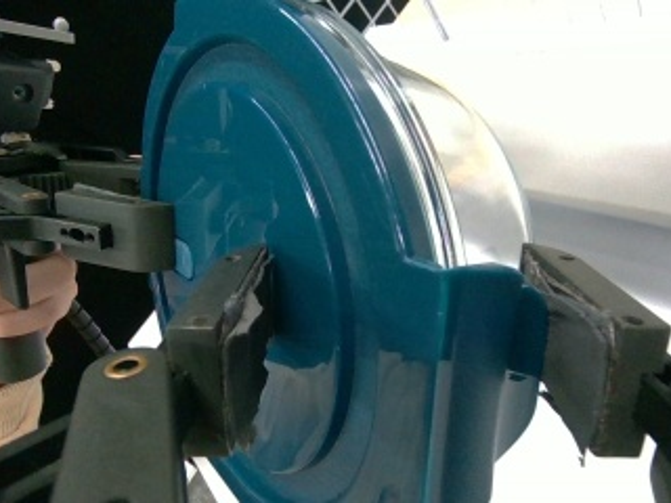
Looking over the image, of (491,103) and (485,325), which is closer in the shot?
(485,325)

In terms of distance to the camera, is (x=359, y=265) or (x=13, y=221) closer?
(x=359, y=265)

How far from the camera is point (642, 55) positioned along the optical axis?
29.2 centimetres

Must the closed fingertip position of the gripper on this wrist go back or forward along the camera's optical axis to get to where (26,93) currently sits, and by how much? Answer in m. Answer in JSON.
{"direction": "forward", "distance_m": 0.095}

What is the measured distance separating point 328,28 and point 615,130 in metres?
0.265

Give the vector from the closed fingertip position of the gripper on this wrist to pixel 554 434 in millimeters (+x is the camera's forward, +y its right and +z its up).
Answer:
(110, 96, -85)

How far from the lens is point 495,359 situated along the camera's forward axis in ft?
0.221

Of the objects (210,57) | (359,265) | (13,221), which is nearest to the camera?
(359,265)

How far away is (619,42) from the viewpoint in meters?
0.310

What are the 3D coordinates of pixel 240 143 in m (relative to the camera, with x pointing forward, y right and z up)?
(0.101, -0.021, 0.024)

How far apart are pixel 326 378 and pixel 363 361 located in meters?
0.010

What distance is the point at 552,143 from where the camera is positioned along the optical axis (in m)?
0.300

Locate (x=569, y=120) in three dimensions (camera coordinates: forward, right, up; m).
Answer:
(0.301, 0.159, 0.089)

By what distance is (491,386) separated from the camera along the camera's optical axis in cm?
6.8

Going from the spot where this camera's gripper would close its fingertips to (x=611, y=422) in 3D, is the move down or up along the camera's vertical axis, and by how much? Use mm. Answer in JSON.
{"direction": "down", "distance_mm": 19}

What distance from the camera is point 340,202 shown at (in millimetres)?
76

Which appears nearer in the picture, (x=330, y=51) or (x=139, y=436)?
(x=139, y=436)

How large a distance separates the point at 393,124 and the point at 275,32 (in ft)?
0.101

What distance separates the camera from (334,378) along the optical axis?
8.3 centimetres

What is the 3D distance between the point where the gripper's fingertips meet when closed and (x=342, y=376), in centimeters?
3.7

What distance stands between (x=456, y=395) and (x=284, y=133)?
5.5cm

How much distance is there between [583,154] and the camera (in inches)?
11.05

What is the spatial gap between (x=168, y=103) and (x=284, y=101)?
0.075m

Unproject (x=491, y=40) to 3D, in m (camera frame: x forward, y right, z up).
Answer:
(0.404, 0.141, 0.190)

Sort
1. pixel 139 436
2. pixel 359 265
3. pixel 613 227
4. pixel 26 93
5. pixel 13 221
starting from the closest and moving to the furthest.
1. pixel 139 436
2. pixel 359 265
3. pixel 13 221
4. pixel 26 93
5. pixel 613 227

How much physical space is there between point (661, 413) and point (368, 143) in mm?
57

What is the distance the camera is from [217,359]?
6.4 cm
